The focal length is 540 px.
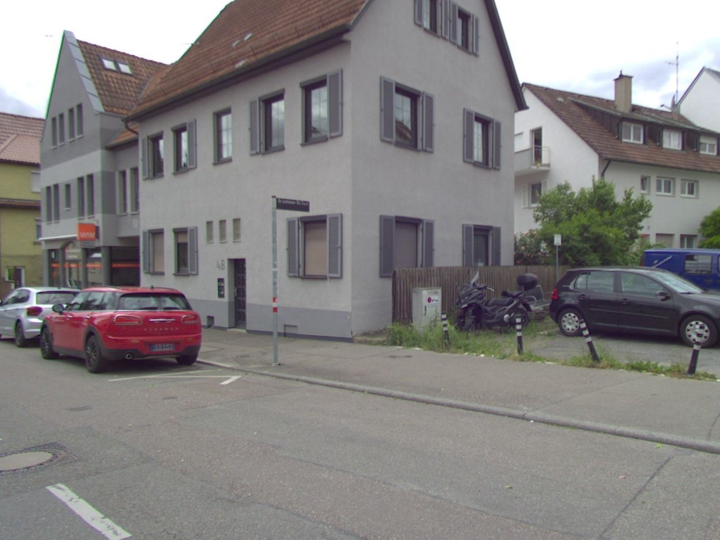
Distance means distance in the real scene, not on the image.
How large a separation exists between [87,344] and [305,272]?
16.4 feet

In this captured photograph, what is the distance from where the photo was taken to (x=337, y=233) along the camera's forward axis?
40.3ft

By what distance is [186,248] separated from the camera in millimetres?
20651

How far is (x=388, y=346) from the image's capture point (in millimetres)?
11141

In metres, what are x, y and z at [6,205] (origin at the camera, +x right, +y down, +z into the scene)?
(-20.54, -3.69, 33.87)

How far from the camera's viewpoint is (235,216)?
15.3 m

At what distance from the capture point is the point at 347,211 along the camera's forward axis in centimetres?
1208

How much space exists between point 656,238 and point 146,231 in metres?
22.7

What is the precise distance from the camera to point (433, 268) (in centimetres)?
1233

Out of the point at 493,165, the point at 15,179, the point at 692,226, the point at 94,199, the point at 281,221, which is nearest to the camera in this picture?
the point at 281,221

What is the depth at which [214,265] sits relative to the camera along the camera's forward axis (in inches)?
639

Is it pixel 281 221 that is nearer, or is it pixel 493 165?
pixel 281 221

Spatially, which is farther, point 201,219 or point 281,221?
point 201,219

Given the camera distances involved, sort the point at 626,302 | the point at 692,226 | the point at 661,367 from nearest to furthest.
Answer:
the point at 661,367, the point at 626,302, the point at 692,226

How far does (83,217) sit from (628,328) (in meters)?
21.7

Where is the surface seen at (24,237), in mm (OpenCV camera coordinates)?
(-20086, -1915, 34830)

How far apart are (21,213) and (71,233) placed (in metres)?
13.1

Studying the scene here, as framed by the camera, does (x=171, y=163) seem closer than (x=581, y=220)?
No

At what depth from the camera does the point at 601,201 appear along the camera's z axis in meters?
18.9

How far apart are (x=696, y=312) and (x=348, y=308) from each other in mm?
7007

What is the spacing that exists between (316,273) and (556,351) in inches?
231

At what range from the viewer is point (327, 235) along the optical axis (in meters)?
12.5

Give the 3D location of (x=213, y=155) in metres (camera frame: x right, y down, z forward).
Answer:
(-4.18, -3.20, 16.17)
